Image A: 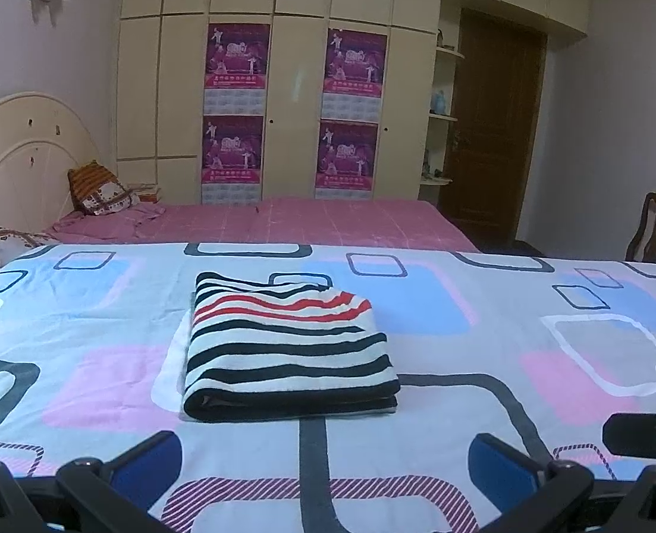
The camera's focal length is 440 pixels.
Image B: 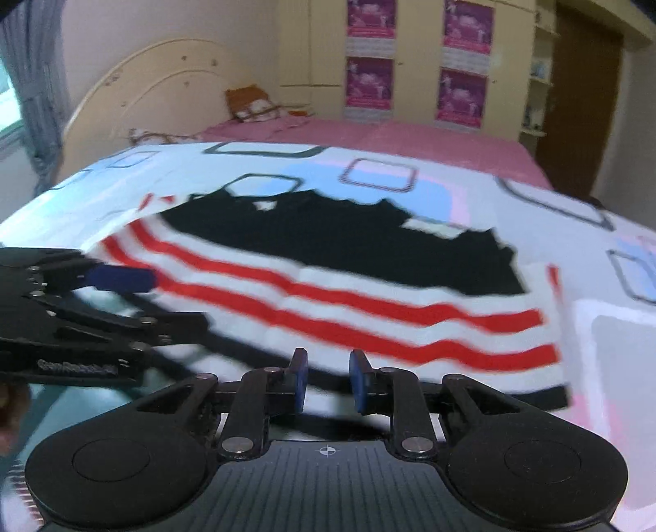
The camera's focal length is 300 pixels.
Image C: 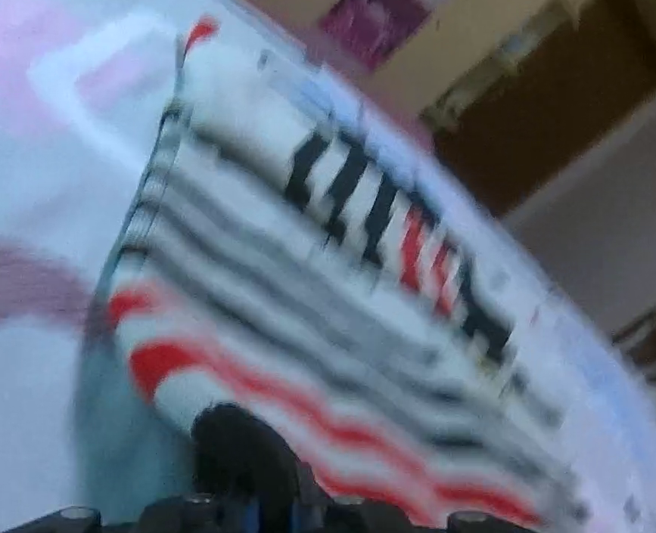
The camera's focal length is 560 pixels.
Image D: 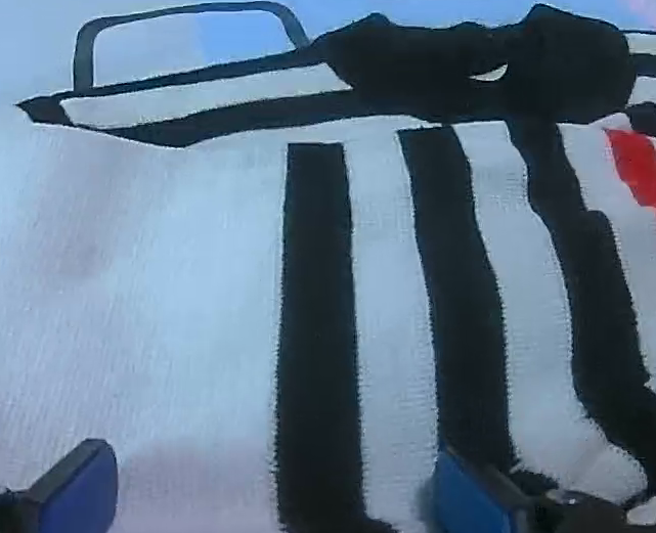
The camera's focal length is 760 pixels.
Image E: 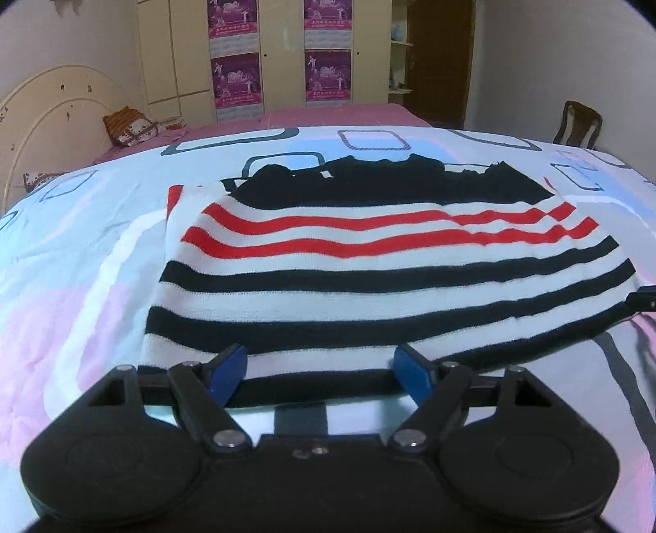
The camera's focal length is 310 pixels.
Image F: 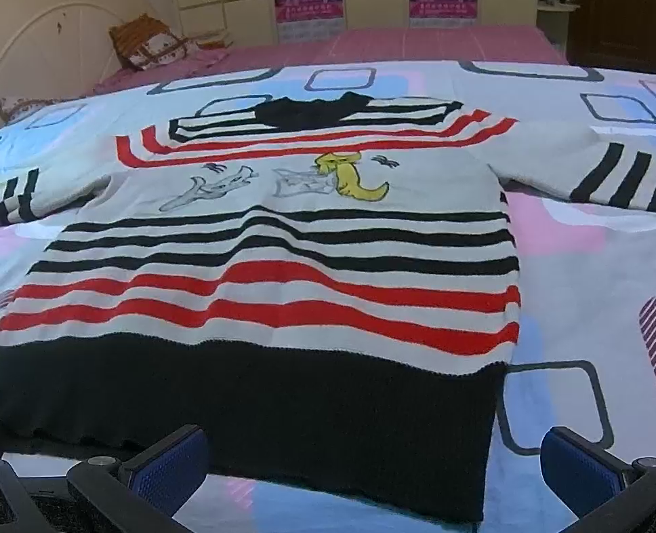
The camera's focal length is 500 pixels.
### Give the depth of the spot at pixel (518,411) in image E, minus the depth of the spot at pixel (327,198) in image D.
-0.5 feet.

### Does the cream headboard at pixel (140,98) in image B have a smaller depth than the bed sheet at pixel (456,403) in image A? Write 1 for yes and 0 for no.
0

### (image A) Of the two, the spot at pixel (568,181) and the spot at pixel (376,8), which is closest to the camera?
The spot at pixel (376,8).

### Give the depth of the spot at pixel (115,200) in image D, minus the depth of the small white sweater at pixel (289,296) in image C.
-0.2 feet.

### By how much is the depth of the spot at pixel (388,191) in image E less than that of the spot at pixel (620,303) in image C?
8.3 feet.

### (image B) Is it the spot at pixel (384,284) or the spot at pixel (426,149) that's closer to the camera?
The spot at pixel (384,284).

